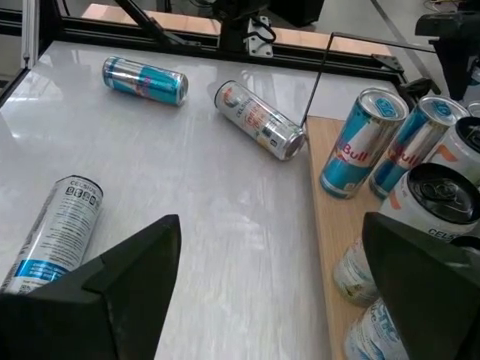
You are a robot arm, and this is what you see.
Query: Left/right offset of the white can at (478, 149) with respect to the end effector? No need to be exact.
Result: Right: 19 cm
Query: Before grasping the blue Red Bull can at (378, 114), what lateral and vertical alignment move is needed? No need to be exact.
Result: Right: 13 cm, up: 0 cm
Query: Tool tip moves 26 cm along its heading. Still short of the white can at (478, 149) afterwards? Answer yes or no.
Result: No
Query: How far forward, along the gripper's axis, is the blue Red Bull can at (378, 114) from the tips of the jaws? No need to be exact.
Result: Around 22 cm
